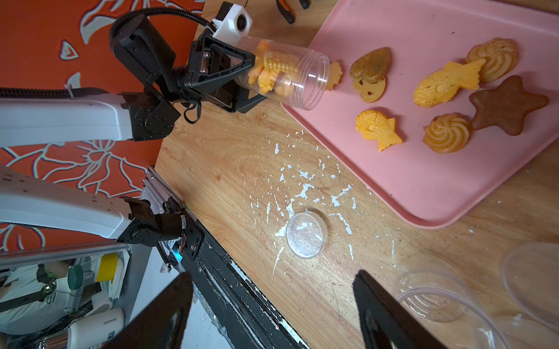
In my own camera frame, to point at the jar at 302,78 I have to go up.
The sideways correction needed to align the end effector with the jar at 302,78 is 3.2 cm right.
